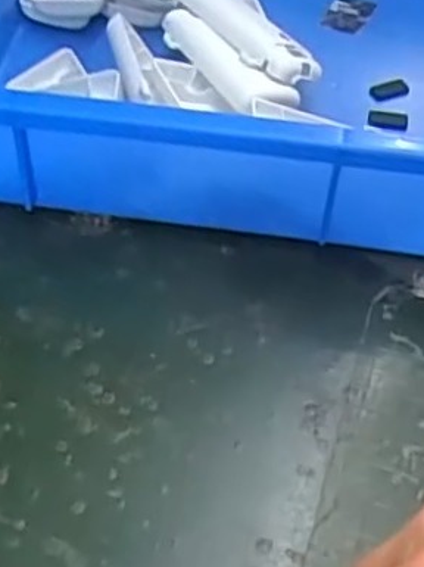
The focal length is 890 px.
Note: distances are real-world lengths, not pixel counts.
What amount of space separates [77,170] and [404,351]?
177 mm

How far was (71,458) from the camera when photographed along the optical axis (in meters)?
0.368

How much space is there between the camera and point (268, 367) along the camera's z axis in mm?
403

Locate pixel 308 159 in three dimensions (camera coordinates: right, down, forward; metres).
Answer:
(0.042, -0.054, 0.394)

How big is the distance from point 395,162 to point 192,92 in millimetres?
146

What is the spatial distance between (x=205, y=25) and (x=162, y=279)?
165 mm

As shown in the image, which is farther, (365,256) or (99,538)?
(365,256)

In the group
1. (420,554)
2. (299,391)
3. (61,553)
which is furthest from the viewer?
(299,391)

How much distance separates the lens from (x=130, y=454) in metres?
0.369

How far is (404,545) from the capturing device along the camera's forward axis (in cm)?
24.1

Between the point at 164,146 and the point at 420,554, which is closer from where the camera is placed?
the point at 420,554

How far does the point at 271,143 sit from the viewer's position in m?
0.389

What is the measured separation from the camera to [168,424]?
37.9 cm

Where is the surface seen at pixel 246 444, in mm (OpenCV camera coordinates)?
(15, 68, 375)

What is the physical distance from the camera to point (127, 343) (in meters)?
0.410

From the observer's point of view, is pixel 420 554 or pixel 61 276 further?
pixel 61 276

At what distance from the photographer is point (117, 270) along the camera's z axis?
17.35 inches

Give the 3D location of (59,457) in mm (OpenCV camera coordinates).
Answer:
(-64, 73, 368)

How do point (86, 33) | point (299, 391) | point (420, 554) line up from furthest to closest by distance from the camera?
point (86, 33) > point (299, 391) > point (420, 554)

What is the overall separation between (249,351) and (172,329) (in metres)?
0.038

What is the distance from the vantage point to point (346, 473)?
36.7cm

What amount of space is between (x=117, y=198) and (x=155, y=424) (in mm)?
124

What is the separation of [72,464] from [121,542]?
42mm
